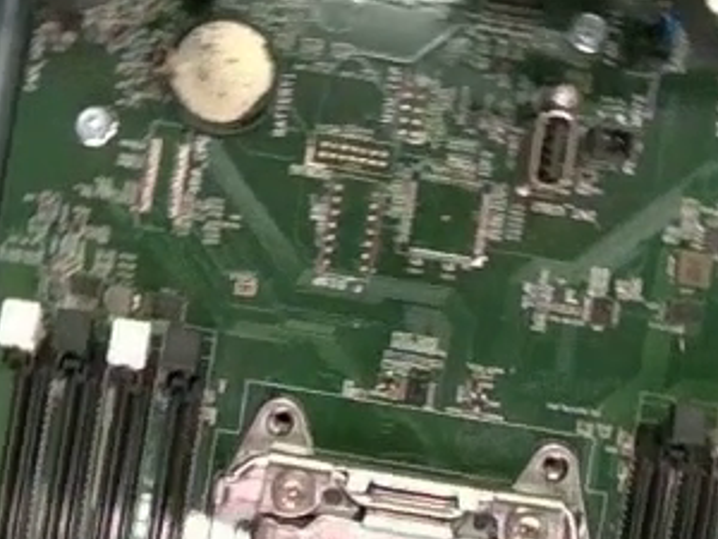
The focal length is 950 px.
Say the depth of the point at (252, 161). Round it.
Around 19 centimeters.
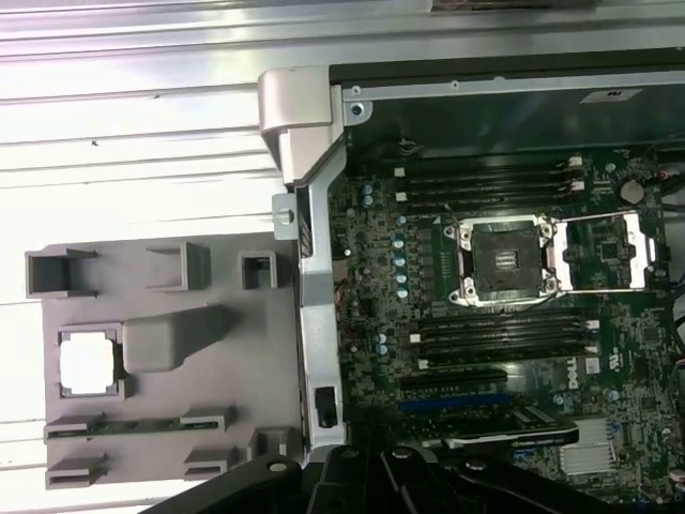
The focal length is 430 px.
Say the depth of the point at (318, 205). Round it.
Around 22 centimeters.
